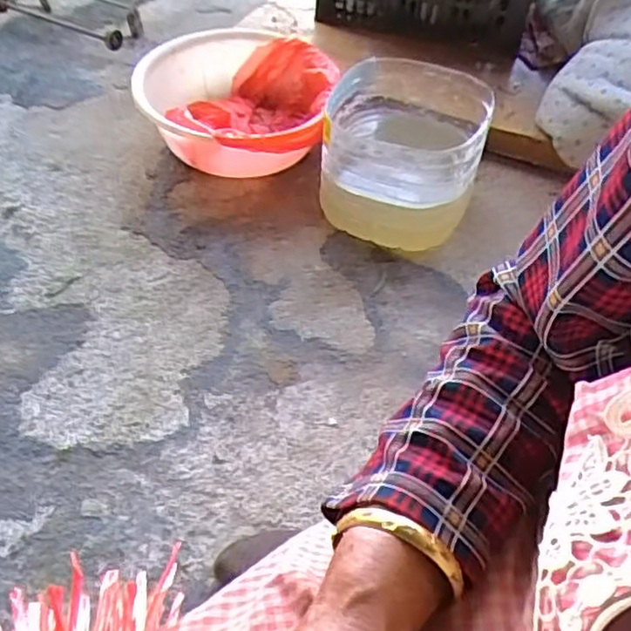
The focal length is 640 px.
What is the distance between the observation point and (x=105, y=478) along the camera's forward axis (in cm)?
78.0

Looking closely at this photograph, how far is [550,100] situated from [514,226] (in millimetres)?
264

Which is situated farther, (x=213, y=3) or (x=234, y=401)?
(x=213, y=3)

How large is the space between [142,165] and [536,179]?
0.71 metres

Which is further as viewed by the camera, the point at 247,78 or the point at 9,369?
the point at 247,78

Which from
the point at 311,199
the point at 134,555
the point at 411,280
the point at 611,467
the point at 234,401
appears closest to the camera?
the point at 611,467

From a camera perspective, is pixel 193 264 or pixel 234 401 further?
pixel 193 264

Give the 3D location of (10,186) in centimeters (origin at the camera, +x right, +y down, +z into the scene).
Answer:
(-52.7, -22.2, 111.2)

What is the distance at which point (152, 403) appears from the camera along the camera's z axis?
854 millimetres

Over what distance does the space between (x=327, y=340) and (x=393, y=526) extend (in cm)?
65.0

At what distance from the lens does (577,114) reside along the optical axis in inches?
42.20

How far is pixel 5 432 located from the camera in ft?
2.66

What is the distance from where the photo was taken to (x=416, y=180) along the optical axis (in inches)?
36.99

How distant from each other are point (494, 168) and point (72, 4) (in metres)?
1.07

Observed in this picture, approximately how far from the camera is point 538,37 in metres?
1.35

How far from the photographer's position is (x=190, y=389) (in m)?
0.87

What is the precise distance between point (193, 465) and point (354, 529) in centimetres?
54.2

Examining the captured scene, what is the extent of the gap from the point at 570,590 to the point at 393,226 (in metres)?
0.82

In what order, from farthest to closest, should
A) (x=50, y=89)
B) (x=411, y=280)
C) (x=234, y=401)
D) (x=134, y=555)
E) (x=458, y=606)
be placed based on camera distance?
1. (x=50, y=89)
2. (x=411, y=280)
3. (x=234, y=401)
4. (x=134, y=555)
5. (x=458, y=606)

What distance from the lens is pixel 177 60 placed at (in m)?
1.18

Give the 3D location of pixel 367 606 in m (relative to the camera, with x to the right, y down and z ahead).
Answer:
(0.021, 0.116, 0.257)

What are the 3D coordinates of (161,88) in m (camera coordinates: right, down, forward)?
(-0.291, -0.429, 1.216)

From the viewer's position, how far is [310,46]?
4.045ft
